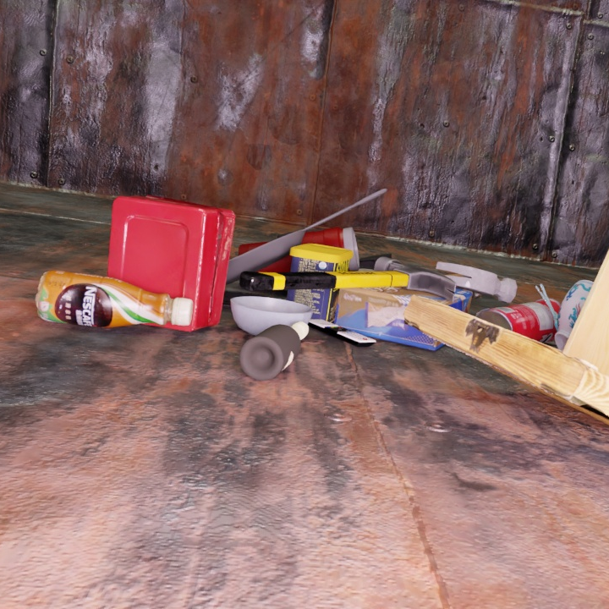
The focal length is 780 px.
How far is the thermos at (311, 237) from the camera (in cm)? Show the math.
Edge pixels: (239, 251), (358, 248)
Physical size across the view ≈ 21.0 cm
Size in pixels = sqrt((358 - 239)^2 + (251 - 248)^2) = 119 px
Depth = focal length * physical size / size in pixels = 780 * 21.0 / 119 = 137.6 cm
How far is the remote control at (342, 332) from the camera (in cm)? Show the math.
Edge pixels: (309, 320), (371, 344)
Physical size across the view ≈ 9.0 cm
Size in pixels = sqrt((371 - 309)^2 + (344 - 320)^2) = 66 px
Depth = focal length * physical size / size in pixels = 780 * 9.0 / 66 = 106.4 cm
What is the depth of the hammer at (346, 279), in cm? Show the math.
Edge pixels: (241, 274), (455, 283)
Physical size across the view ≈ 28.5 cm
Size in pixels = sqrt((455 - 241)^2 + (283 - 274)^2) = 214 px
Depth = focal length * physical size / size in pixels = 780 * 28.5 / 214 = 103.9 cm
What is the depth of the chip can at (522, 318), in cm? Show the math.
Edge pixels: (475, 315), (557, 315)
Physical size across the view ≈ 12.5 cm
Size in pixels = 557 - 475 = 82 px
Depth = focal length * physical size / size in pixels = 780 * 12.5 / 82 = 118.9 cm
